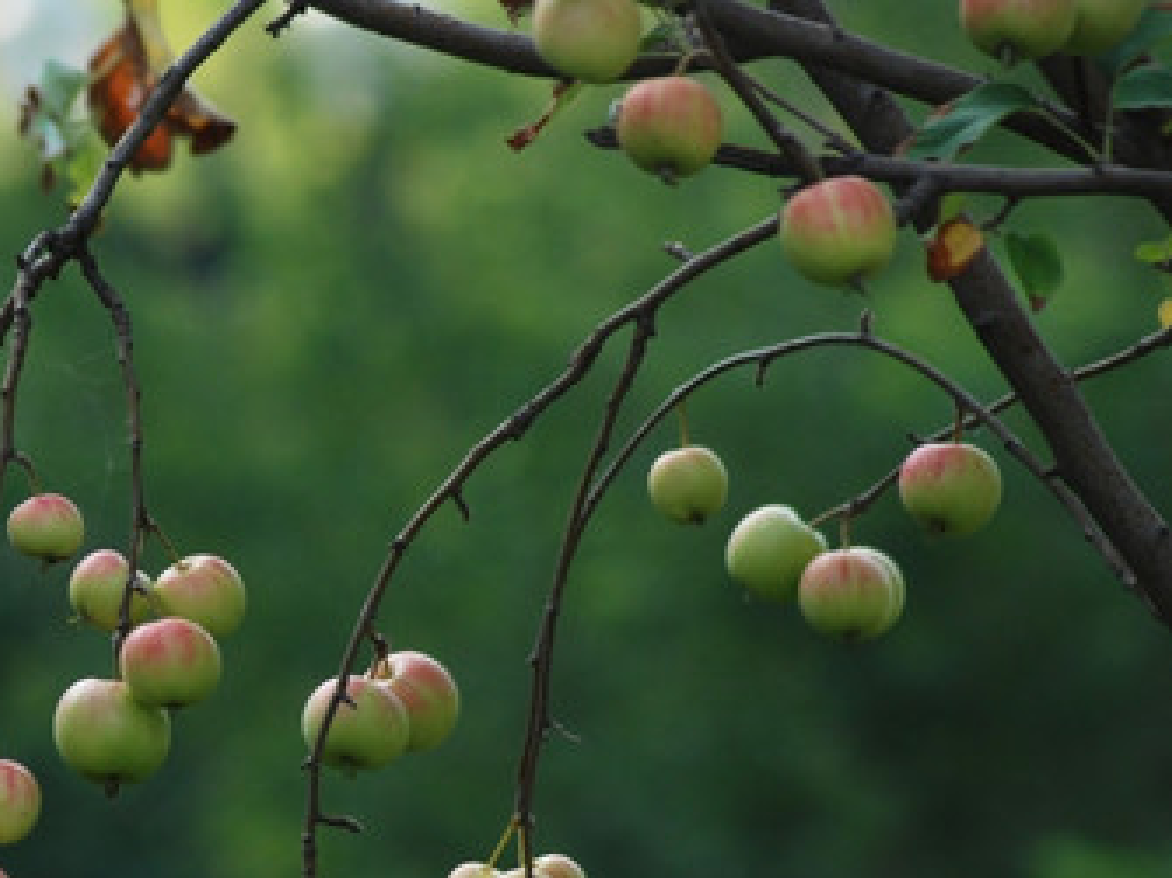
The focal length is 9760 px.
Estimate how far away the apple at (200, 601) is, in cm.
296.8
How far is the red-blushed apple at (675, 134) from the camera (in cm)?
282.7
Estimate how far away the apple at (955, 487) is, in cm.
299.4
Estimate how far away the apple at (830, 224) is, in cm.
281.5
